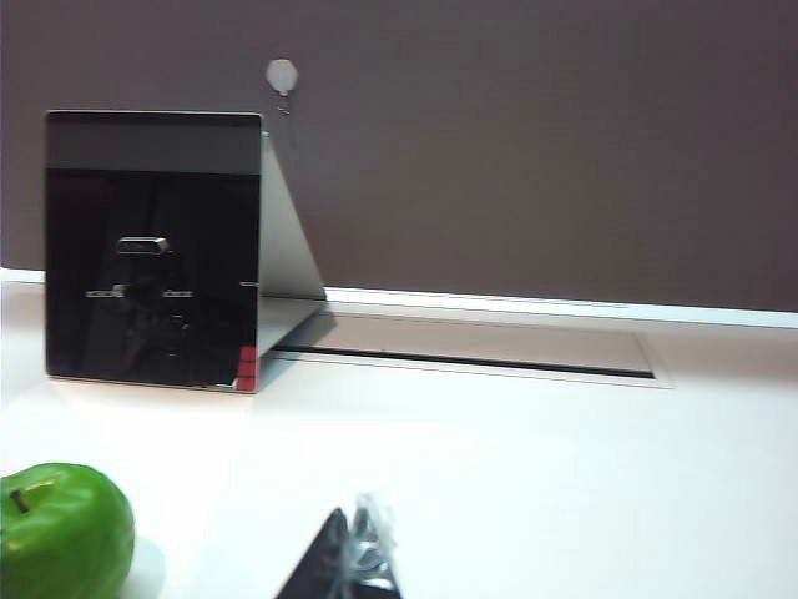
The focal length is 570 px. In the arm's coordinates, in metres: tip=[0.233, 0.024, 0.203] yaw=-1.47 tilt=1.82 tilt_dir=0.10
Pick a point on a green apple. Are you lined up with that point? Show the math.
Green apple: pixel (61, 530)
Going straight down, the gripper lands: below the picture
Error right in the picture ≈ -0.143 m
Error up in the picture ≈ 0.124 m
Picture right, in the arm's axes = (cos(yaw), sin(yaw)) = (cos(-1.47), sin(-1.47)) = (0.101, -0.995)
Picture up, in the arm's axes = (-sin(yaw), cos(yaw)) = (0.995, 0.101)
Move = error right × picture right + error up × picture up = -0.143 × (0.101, -0.995) + 0.124 × (0.995, 0.101) = (0.109, 0.155) m
Goal = tip + move = (0.233, 0.024) + (0.109, 0.155) = (0.342, 0.179) m
Length of the move = √(0.109² + 0.155²) = 0.189 m
Lined up (within 0.02 m)? 0.189 ≥ 0.02, so no
